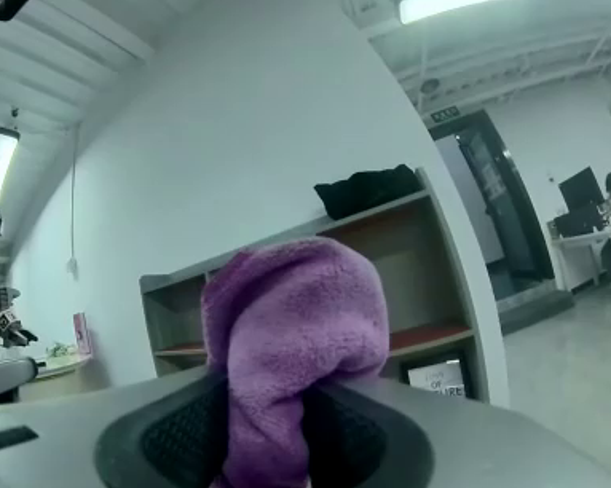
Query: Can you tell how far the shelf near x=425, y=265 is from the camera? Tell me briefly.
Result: Looks like 56.0 centimetres.
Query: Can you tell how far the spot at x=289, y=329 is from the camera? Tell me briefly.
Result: Looks like 8.6 centimetres.
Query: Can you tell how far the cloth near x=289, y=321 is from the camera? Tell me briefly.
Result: Looks like 8.8 centimetres.
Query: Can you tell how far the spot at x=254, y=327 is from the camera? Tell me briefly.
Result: Looks like 8.9 centimetres.
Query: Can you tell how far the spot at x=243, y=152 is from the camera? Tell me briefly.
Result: Looks like 76.7 centimetres.
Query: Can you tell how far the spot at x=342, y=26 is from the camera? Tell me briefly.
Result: Looks like 68.9 centimetres.
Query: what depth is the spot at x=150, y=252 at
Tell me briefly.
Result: Approximately 88.6 centimetres.
